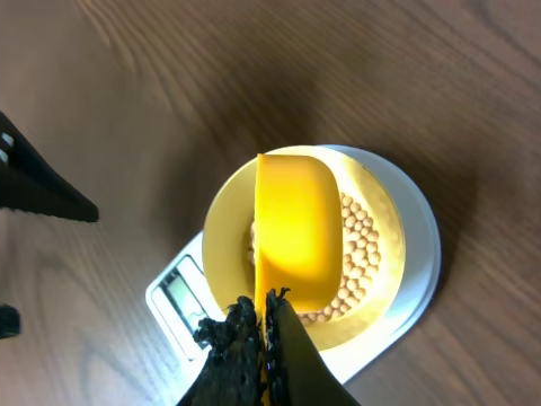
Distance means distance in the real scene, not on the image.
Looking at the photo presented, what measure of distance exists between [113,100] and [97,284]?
0.196 metres

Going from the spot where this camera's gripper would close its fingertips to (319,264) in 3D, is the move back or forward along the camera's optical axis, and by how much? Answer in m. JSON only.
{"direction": "forward", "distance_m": 0.021}

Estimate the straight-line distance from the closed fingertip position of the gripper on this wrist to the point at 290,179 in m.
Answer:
0.053

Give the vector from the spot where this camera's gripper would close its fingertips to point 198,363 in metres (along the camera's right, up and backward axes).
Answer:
(-0.051, -0.092, -0.190)

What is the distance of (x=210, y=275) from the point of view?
0.738 ft

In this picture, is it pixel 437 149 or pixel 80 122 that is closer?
pixel 437 149

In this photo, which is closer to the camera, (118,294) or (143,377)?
(143,377)

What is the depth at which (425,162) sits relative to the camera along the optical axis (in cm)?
27.7

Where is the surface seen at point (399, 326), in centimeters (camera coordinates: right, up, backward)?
(7.9, -7.6, -23.0)

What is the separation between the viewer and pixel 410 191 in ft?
0.794

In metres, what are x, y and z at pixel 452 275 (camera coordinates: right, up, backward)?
(0.124, -0.050, -0.257)

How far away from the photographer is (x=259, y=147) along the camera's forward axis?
0.321m

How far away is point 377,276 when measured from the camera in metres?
0.216

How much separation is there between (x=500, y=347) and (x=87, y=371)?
0.337 meters

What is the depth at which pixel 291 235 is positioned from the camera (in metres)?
0.115

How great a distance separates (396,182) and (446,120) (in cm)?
7.8

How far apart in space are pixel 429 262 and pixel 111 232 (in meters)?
0.285

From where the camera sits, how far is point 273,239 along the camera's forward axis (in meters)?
0.114

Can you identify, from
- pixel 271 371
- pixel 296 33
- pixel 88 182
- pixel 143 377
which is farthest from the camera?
pixel 88 182

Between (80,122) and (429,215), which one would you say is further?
(80,122)

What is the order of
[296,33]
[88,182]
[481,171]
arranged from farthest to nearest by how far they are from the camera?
1. [88,182]
2. [296,33]
3. [481,171]

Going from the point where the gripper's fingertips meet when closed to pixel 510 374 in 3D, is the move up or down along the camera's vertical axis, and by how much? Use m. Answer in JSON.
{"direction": "down", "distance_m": 0.073}

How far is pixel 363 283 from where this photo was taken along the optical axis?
22.2 centimetres

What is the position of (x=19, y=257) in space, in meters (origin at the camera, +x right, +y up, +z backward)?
(-0.278, -0.061, -0.388)

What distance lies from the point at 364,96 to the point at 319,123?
42mm

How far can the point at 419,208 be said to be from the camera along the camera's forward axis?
23.7 cm

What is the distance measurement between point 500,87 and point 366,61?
0.100 m
